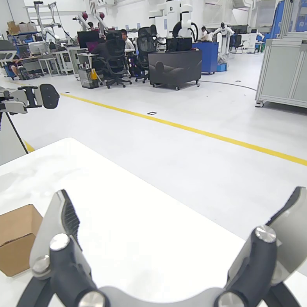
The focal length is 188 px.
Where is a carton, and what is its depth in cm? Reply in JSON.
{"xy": [10, 239], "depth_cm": 28.8}
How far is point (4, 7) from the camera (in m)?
2.604
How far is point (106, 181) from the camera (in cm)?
52.2
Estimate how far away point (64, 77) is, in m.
3.187
